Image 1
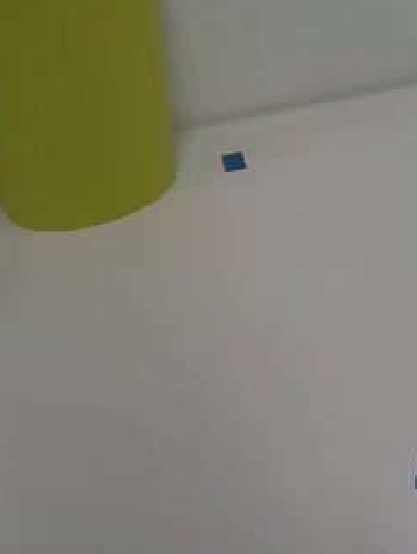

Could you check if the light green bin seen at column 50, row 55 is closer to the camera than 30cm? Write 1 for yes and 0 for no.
0

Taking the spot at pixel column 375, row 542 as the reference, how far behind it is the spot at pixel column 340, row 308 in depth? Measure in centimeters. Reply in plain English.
Around 13cm, I think.

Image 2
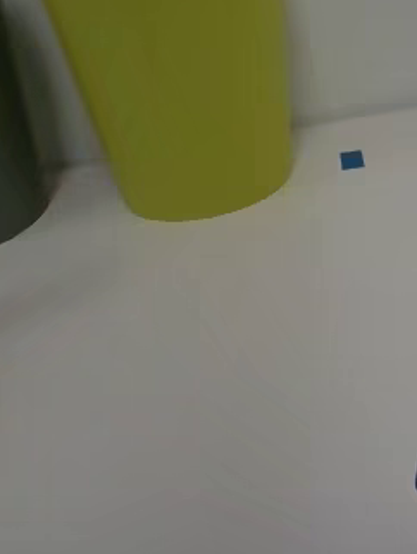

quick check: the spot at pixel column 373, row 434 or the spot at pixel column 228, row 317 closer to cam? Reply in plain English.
The spot at pixel column 373, row 434, I think.

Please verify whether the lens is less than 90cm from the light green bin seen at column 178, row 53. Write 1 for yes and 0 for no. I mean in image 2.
1

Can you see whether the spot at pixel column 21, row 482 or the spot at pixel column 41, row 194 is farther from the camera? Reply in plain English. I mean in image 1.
My answer is the spot at pixel column 41, row 194.

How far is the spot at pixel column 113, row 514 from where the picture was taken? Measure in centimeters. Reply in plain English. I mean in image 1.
About 30cm from the camera.

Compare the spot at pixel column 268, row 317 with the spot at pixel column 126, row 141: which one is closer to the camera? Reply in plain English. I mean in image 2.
The spot at pixel column 268, row 317 is closer.

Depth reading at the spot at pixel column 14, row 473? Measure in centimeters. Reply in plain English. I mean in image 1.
Depth: 33cm.

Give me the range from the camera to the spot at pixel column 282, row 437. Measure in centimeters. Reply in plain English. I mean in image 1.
About 33cm.

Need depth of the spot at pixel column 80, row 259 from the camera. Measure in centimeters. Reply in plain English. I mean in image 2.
Close to 54cm.

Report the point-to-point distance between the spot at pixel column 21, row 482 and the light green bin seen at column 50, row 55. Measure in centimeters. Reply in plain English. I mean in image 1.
I'd say 28cm.

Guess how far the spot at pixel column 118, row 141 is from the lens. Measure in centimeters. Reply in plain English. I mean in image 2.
About 54cm.

